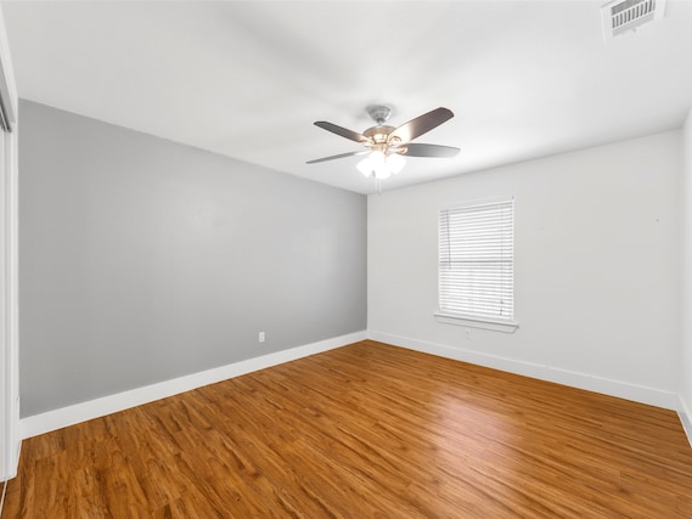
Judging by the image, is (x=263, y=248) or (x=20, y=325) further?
(x=263, y=248)

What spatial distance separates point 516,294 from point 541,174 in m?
1.41

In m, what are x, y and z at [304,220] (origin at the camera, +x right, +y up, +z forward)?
(-0.60, 0.55, 4.25)

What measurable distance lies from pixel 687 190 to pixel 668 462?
2063 millimetres

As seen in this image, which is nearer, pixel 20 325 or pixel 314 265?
pixel 20 325

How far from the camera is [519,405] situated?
2.88 meters

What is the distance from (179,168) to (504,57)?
288 centimetres

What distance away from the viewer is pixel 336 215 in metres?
4.72

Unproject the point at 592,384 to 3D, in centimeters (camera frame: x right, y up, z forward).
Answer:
(249, -127, 322)

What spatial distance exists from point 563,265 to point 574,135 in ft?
4.37

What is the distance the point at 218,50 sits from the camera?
5.57ft

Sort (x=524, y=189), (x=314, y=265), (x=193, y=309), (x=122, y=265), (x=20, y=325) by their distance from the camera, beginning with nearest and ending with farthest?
(x=20, y=325) < (x=122, y=265) < (x=193, y=309) < (x=524, y=189) < (x=314, y=265)

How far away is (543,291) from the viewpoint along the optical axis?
3.56m

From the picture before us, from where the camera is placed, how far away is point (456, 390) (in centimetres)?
318

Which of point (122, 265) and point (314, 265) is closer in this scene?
point (122, 265)

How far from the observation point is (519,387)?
3.30 m

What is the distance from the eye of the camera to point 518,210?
3.73m

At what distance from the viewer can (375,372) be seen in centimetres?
365

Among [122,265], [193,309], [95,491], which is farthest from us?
[193,309]

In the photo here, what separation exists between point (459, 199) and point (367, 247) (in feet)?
5.51

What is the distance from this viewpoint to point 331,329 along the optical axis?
4.62 metres

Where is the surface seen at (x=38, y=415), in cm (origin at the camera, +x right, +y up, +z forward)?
(-234, -118, 217)

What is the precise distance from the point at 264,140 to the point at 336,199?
1.92 meters
